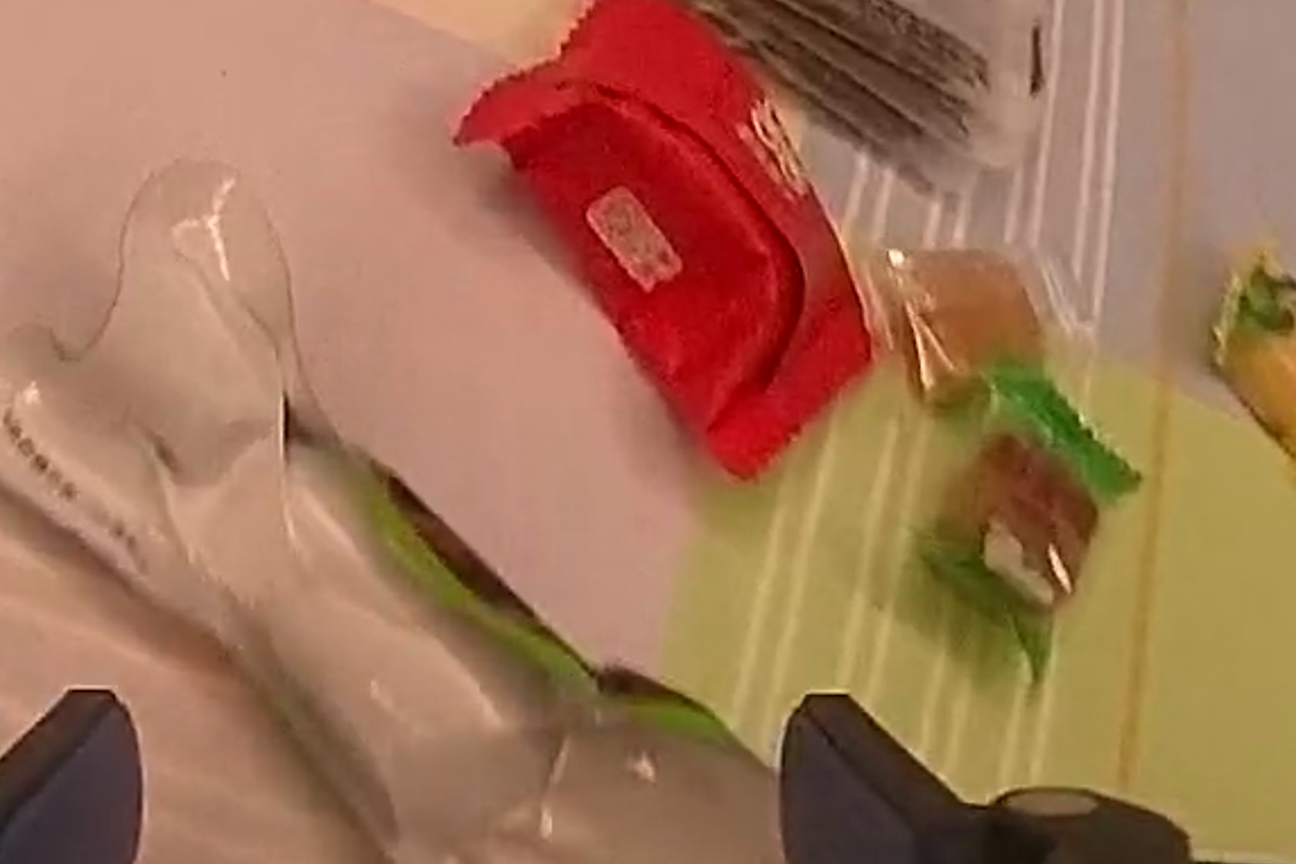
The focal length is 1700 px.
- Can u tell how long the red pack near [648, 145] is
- 62 millimeters end to end.
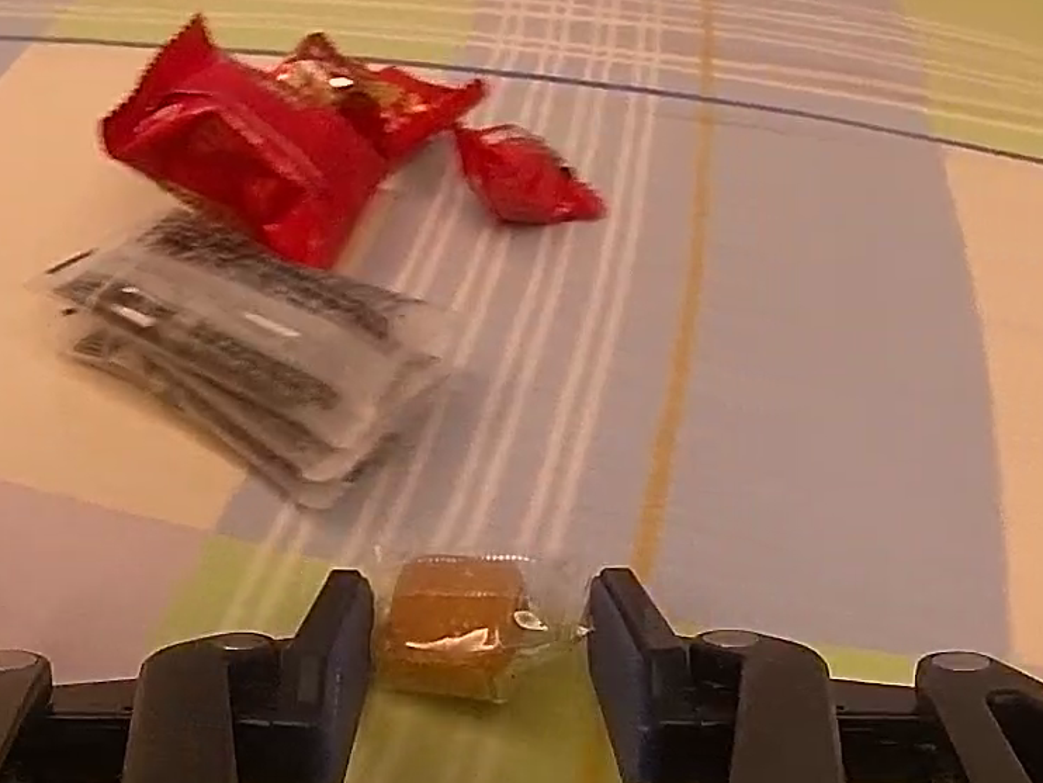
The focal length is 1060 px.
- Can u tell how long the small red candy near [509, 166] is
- 33 millimeters end to end.
